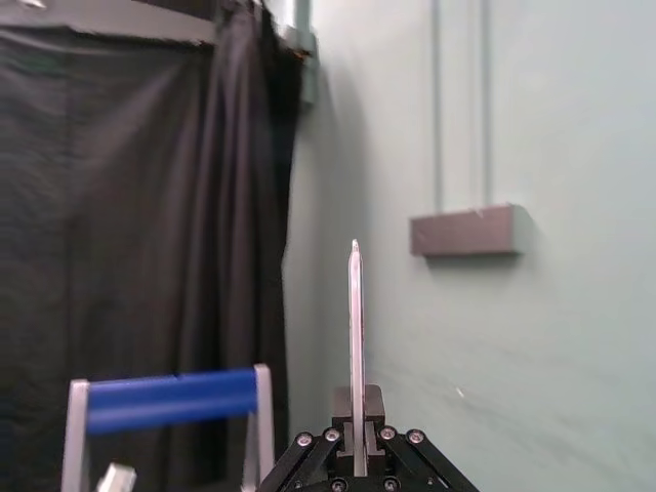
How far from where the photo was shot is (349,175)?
1.216 m

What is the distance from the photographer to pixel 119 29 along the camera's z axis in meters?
1.280

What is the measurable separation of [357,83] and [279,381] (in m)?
0.873

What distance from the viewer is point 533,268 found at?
0.702m

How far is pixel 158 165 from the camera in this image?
4.217ft

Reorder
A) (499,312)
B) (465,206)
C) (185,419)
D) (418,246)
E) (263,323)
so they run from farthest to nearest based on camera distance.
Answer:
(263,323)
(418,246)
(465,206)
(499,312)
(185,419)

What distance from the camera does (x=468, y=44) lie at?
828 millimetres

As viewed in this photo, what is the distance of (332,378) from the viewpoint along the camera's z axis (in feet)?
4.203

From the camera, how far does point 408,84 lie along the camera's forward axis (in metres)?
0.990

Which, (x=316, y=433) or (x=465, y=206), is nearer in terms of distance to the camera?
(x=465, y=206)

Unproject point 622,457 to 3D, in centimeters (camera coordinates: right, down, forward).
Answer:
(42.0, 29.7, 57.9)

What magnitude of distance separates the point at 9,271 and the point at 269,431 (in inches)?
38.53

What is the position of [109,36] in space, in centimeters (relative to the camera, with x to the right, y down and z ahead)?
(-70.6, -68.6, 126.7)

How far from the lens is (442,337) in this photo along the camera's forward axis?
0.884 meters

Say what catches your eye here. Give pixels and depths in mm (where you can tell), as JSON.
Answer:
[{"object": "black curtain", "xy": [132, 204], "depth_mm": 1258}, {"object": "thermometer", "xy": [354, 337]}]

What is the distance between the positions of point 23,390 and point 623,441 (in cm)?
142.8

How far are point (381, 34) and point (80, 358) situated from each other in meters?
1.271

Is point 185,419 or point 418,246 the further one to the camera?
point 418,246
